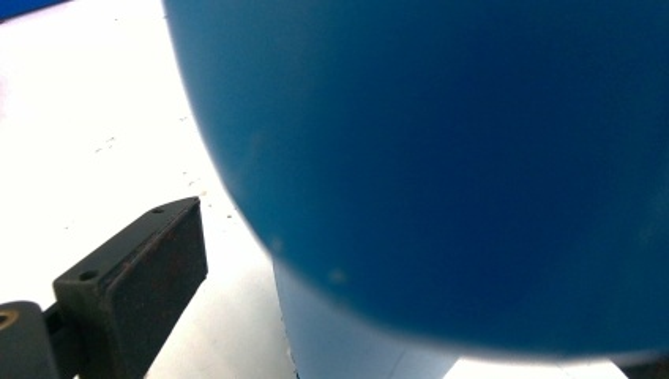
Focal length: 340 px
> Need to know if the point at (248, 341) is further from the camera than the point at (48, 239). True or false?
false
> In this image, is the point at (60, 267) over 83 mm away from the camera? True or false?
true
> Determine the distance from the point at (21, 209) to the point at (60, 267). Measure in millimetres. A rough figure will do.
48
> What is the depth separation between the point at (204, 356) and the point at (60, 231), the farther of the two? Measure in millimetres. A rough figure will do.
31
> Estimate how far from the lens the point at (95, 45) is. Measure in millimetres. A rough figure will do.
268
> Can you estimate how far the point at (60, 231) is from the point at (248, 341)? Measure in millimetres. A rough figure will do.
116
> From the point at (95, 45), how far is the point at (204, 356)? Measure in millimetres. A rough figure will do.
259
